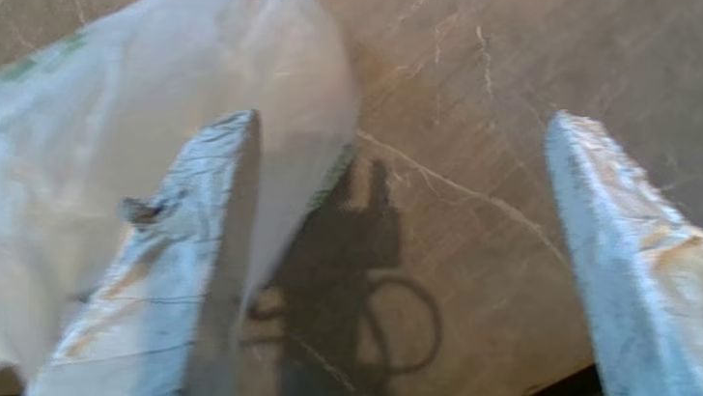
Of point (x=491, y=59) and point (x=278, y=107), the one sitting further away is point (x=491, y=59).
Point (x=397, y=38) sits 54 cm from the camera.
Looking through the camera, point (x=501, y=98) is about 56 cm away.
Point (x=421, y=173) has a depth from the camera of 57 cm.
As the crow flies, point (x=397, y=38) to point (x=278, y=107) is 20 cm.
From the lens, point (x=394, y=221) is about 58 cm away.
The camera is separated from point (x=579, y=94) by 57 cm.
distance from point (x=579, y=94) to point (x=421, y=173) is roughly 17 cm
